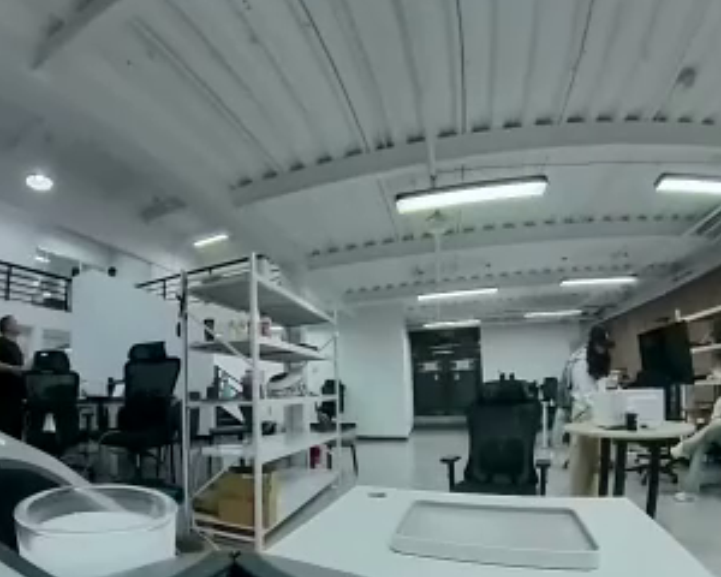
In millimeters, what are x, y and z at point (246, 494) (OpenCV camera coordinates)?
(-502, 960, 1461)

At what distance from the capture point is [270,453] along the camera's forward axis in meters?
1.661

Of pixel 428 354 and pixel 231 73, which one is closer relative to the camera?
pixel 231 73

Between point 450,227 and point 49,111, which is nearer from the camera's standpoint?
point 49,111

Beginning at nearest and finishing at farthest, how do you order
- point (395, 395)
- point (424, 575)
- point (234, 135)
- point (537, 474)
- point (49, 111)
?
1. point (424, 575)
2. point (49, 111)
3. point (537, 474)
4. point (234, 135)
5. point (395, 395)

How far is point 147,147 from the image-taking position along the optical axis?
166.6 cm

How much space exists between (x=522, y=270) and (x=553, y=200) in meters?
1.836

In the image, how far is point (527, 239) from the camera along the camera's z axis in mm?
3401

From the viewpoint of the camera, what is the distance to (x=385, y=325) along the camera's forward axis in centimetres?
485.7

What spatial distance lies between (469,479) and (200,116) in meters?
2.277

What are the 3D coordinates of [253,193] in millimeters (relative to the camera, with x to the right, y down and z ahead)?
(-659, -634, 2330)

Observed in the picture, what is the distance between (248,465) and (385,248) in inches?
98.41

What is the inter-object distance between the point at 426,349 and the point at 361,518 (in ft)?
15.059

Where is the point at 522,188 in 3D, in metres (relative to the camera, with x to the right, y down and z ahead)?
(0.939, -0.589, 2.193)

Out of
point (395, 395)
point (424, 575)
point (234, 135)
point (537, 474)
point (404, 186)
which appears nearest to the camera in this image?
point (424, 575)

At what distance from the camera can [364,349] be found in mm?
4798

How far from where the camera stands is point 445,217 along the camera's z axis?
261.5 centimetres

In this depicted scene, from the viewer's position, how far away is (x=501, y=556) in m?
0.382

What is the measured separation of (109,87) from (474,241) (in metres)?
3.015

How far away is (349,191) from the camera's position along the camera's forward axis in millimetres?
2687

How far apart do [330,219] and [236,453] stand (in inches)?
82.03

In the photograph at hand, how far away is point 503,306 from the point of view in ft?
16.783

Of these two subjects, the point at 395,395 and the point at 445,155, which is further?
the point at 395,395
